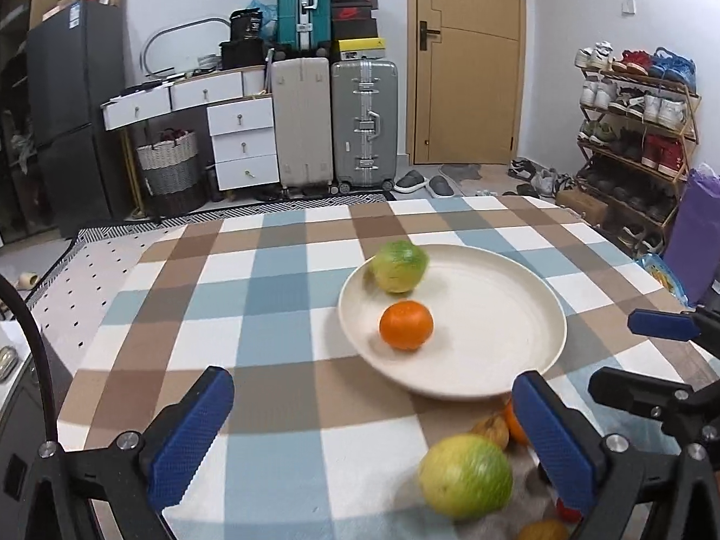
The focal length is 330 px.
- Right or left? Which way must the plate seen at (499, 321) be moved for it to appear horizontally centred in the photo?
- left
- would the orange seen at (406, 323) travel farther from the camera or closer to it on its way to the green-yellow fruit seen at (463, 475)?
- closer
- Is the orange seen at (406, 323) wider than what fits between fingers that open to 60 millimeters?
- no
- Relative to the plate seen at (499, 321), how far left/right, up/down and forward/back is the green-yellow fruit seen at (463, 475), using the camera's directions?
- 73 millimeters to the left, then 52 millimeters down, then 153 millimeters back
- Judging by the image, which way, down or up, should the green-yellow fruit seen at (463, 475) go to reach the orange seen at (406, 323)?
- up
